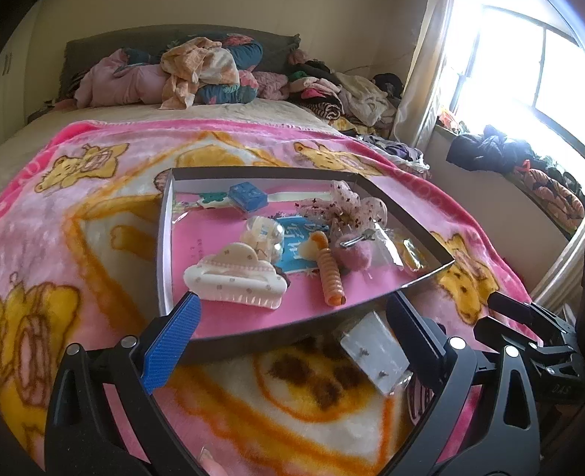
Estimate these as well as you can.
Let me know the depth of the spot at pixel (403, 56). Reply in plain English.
Along the camera's viewing axis, the spot at pixel (403, 56) is 142cm out.
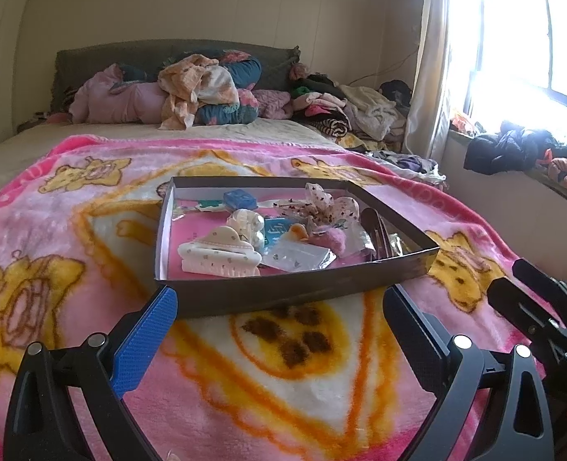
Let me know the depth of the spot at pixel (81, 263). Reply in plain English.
Along the camera's viewing axis, the spot at pixel (81, 263) is 20cm out.
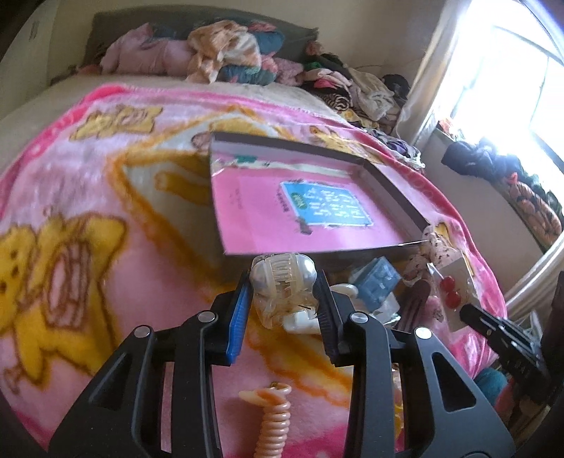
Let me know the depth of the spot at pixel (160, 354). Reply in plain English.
Along the camera's viewing axis, the spot at pixel (160, 354) is 6cm out.
